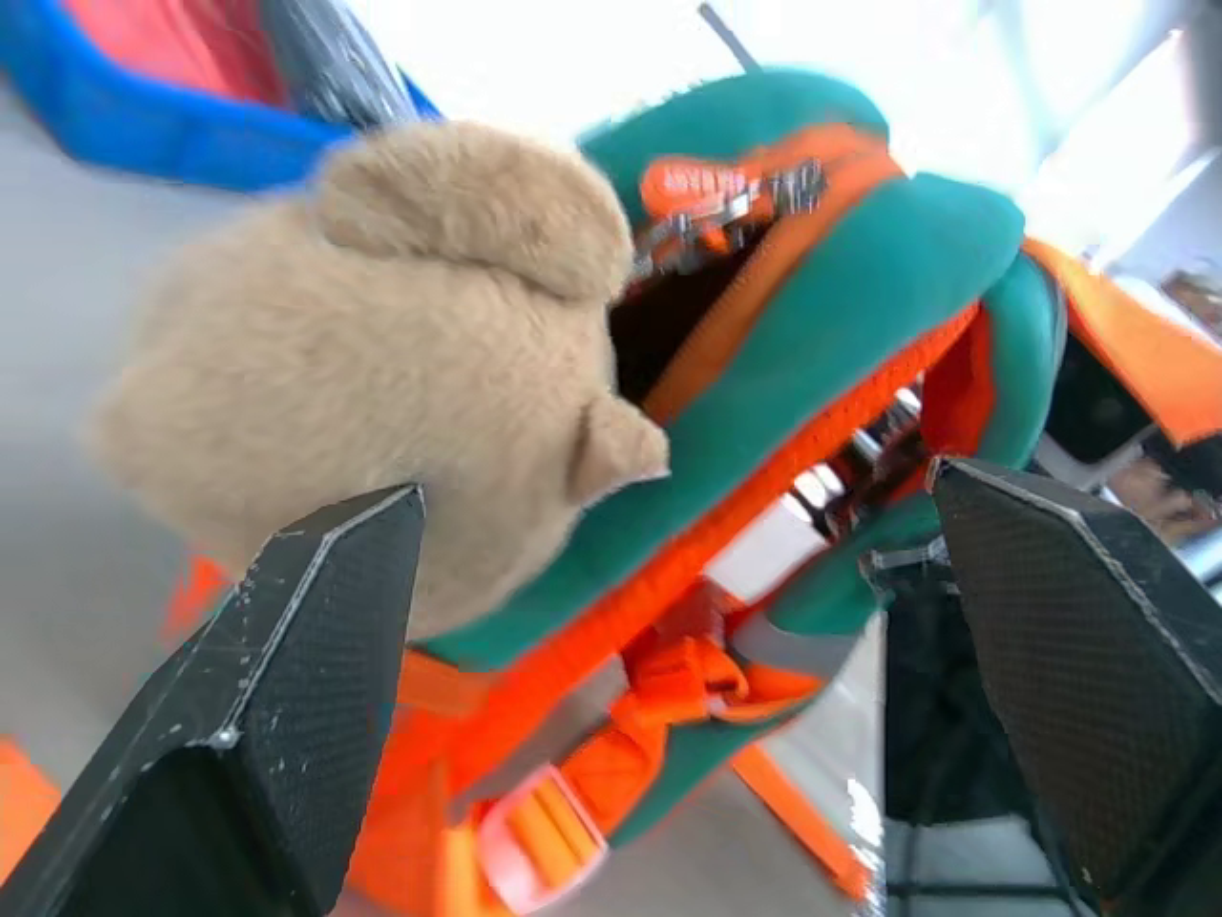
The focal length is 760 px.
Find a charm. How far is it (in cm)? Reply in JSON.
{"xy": [363, 363], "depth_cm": 10.5}
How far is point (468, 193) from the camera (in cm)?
11.0
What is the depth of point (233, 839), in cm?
5.9
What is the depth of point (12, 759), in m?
0.19
